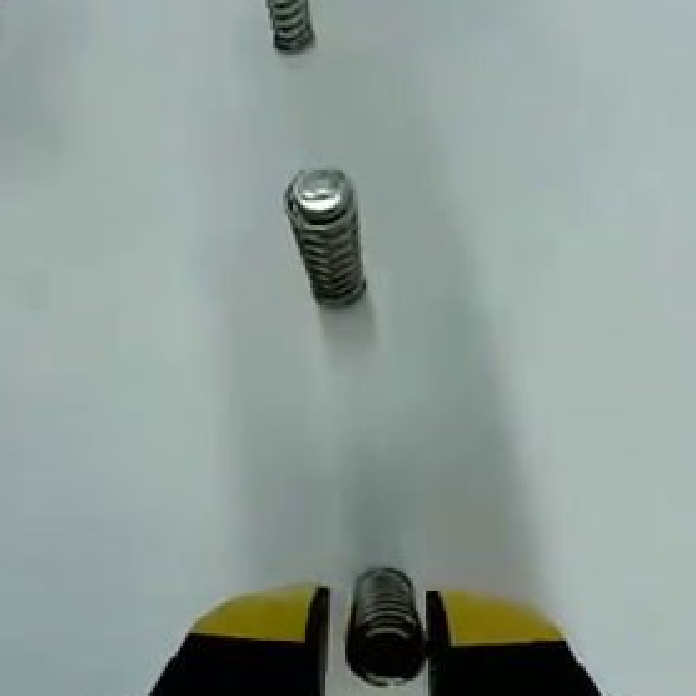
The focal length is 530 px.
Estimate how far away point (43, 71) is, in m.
0.193
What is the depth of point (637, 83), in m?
0.184
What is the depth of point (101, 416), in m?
0.155
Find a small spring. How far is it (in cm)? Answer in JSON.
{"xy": [321, 199], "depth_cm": 10.6}
